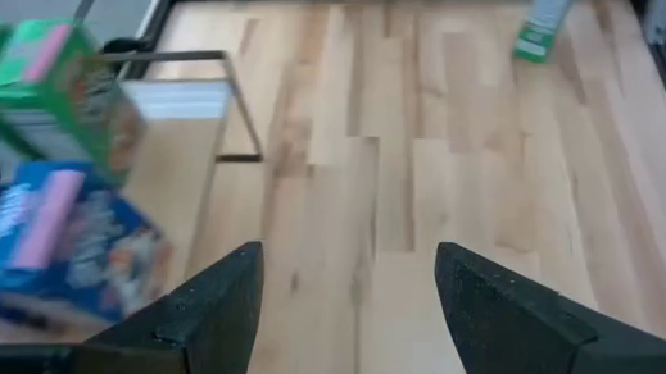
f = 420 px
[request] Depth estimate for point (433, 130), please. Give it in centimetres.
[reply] About 54.2 centimetres.
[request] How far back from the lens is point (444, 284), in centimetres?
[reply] About 10.2 centimetres.
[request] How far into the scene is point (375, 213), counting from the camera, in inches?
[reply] About 19.2 inches.
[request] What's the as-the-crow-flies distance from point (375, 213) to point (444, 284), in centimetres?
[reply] About 38.7 centimetres.
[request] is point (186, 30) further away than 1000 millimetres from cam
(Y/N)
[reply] N.
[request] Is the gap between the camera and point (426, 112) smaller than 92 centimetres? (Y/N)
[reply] Y.
